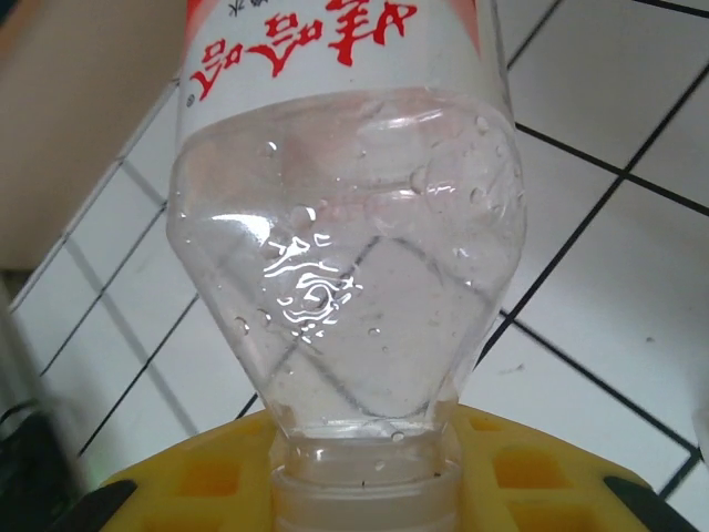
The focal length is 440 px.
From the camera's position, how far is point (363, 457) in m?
0.070

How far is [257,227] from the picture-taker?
0.077 meters

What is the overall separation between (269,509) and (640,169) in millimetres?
253

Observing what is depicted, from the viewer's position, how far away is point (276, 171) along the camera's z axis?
7.8 cm

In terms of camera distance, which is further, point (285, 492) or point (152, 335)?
point (152, 335)

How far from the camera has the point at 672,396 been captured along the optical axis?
7.96 inches

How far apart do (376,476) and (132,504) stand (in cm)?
3.5

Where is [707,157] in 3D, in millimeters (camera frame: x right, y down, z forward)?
(181, -58, 222)

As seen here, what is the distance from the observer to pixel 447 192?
0.078m

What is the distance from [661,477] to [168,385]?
0.317 meters

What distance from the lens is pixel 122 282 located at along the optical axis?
39.6cm

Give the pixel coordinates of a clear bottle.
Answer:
[343, 277]

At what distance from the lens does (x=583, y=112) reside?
0.255 metres

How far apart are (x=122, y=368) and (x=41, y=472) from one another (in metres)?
0.104

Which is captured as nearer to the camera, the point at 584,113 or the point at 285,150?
the point at 285,150

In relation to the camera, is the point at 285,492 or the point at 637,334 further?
the point at 637,334

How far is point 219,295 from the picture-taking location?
80 mm

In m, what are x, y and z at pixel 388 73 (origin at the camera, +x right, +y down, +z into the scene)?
(0.006, -0.035, 0.078)
